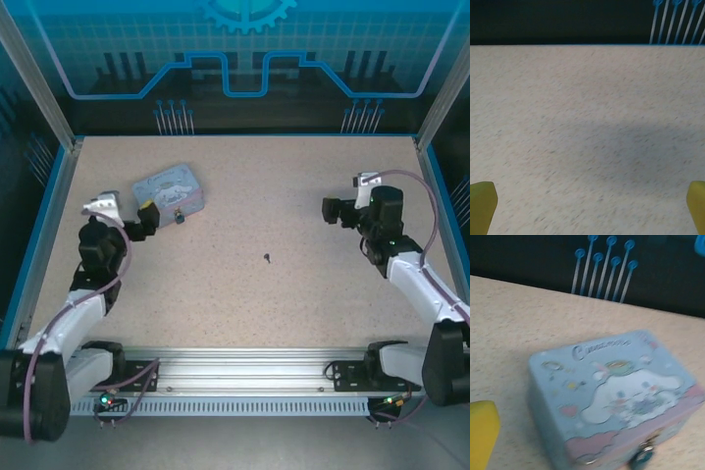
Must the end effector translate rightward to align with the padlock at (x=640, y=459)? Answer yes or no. Yes.
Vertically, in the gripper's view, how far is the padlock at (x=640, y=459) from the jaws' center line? 16.7 centimetres down.
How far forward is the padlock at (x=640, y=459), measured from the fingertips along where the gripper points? 9.6 centimetres.
